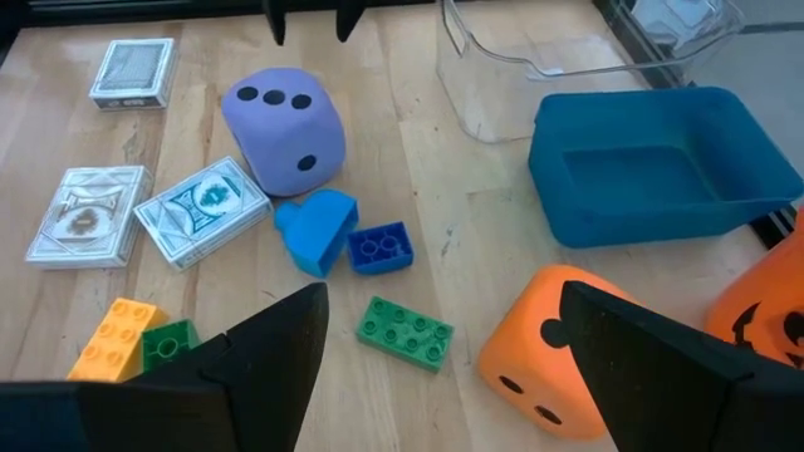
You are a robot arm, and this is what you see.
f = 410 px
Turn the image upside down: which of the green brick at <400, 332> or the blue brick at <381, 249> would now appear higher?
the green brick
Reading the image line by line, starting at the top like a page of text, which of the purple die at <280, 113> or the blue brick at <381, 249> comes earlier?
the purple die
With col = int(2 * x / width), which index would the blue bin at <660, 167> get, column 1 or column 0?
column 1
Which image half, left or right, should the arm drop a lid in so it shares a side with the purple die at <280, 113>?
left
